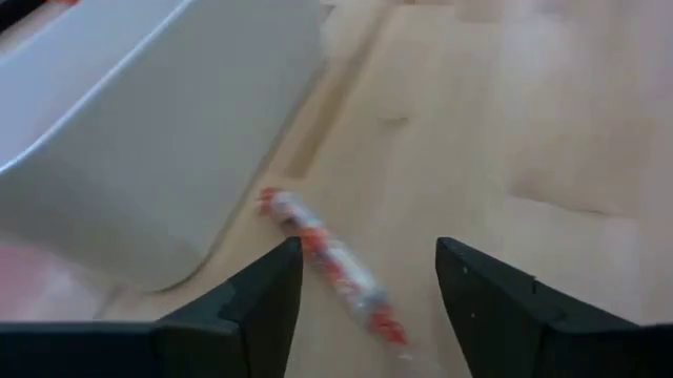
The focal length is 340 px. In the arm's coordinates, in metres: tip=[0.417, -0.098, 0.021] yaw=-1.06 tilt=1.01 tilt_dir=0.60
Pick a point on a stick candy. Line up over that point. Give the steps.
Stick candy: pixel (331, 261)
Where the gripper would land: (375, 280)
Error right in the image ≈ -0.015 m
Error up in the image ≈ 0.005 m
Image right, in the arm's axes = (cos(yaw), sin(yaw)) = (cos(-1.06), sin(-1.06)) = (0.489, -0.872)
Image up, in the arm's axes = (-sin(yaw), cos(yaw)) = (0.872, 0.489)
Move = error right × image right + error up × image up = -0.015 × (0.489, -0.872) + 0.005 × (0.872, 0.489) = (-0.003, 0.016) m
New position = tip + move = (0.417, -0.098) + (-0.003, 0.016) = (0.414, -0.082) m
Distance to move = √((-0.003)² + 0.016²) = 0.016 m
Lined up to begin with (within 0.02 m)? 0.016 < 0.02, so yes
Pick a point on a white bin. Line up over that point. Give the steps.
White bin: pixel (158, 125)
Where the gripper would land: (375, 280)
Error right in the image ≈ -0.062 m
Error up in the image ≈ 0.029 m
Image right, in the arm's axes = (cos(yaw), sin(yaw)) = (cos(-1.06), sin(-1.06)) = (0.489, -0.872)
Image up, in the arm's axes = (-sin(yaw), cos(yaw)) = (0.872, 0.489)
Move = error right × image right + error up × image up = -0.062 × (0.489, -0.872) + 0.029 × (0.872, 0.489) = (-0.005, 0.068) m
New position = tip + move = (0.417, -0.098) + (-0.005, 0.068) = (0.412, -0.030) m
Distance to move = √((-0.005)² + 0.068²) = 0.068 m
Lined up to begin with (within 0.02 m)? 0.068 ≥ 0.02, so no
